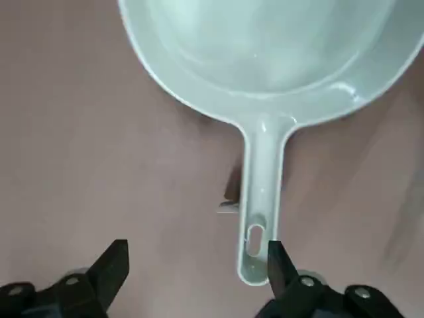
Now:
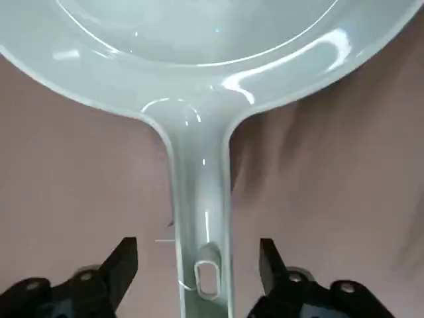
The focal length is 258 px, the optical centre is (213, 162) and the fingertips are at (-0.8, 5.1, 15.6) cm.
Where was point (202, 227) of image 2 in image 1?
[256, 201]
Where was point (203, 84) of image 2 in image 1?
[266, 107]
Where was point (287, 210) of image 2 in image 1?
[305, 200]
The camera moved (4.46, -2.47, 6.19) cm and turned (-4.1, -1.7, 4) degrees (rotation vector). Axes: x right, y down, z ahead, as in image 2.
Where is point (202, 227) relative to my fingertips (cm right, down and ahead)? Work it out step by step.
Match in image 1: (256, 201)
Lens distortion: small
With the camera's turn undone = (256, 201) rotated by (4.1, 1.7, -4) degrees = (266, 179)
Parallax in x = 266 - 202 = 64 px
Pixels from centre = 266 - 213 = 53 px
Depth = (focal length * move right - pixels from centre * move ahead) / parallax = (258 * 4.46 - 53 * 6.19) / 64 = (1150.68 - 328.07) / 64 = 822.61 / 64 = 12.9 cm
Right of the camera = (x - centre x) * depth / focal length = (202 - 213) * 12.9 / 258 = -0.6 cm
Down from the camera = (y - centre y) * depth / focal length = (227 - 162) * 12.9 / 258 = 3.2 cm
Offset = (right, down, depth) - fingertips = (-0.6, 3.2, 12.9) - (-0.8, 5.1, 15.6) = (0.2, -1.9, -2.7) cm
Between the fingers? no
